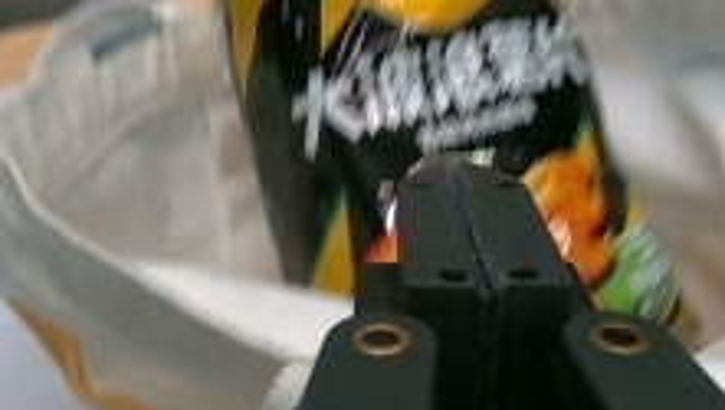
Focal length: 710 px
Prompt: Which is the more faraway one, pixel [628, 126] or pixel [552, 205]?
(A) pixel [552, 205] (B) pixel [628, 126]
Response: B

Prompt: what is distance of pixel [329, 57] to the camera
(A) 8.2 inches (B) 13.6 inches
Response: A

Prompt: Is pixel [313, 123] farther from the camera than pixel [690, 231], or is it the other way around?
(A) pixel [690, 231] (B) pixel [313, 123]
Response: A

Prompt: Tell me how far into the scene pixel [306, 31] sits, measured from the camera.
(A) 5.3 inches (B) 8.3 inches
Response: B

Prompt: What's the depth of pixel [332, 247] in this frame?
(A) 27.1 inches (B) 15.0 inches (C) 8.3 inches (D) 4.6 inches
Response: C

Prompt: how far is pixel [329, 57] from pixel [306, 31] in real life
Response: 0.4 inches.

Prompt: How much is the distance from pixel [313, 123] to pixel [690, 231]?
(A) 2.6 inches (B) 4.1 inches (C) 6.5 inches (D) 10.1 inches
Response: C

